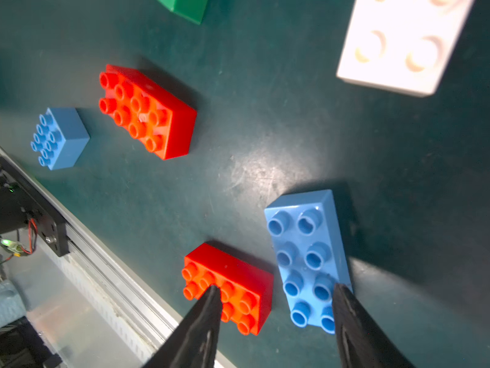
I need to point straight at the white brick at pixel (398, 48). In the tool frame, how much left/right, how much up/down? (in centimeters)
The alignment correction needed for the white brick at pixel (398, 48) in gripper coordinates is 4.0 centimeters to the right and 9.5 centimeters up.
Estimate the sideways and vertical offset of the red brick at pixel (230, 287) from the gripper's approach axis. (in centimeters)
The alignment correction needed for the red brick at pixel (230, 287) in the end effector's frame is 2.9 centimeters to the left and 2.9 centimeters down.
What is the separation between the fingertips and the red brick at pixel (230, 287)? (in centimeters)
About 5.0 centimeters from the red brick at pixel (230, 287).
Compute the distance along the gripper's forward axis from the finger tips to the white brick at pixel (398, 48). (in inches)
0.8 inches more.
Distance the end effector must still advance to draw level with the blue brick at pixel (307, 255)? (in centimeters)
1.3 centimeters ahead.
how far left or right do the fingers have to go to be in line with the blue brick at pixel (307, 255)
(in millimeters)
For the blue brick at pixel (307, 255): 14 millimeters to the right.
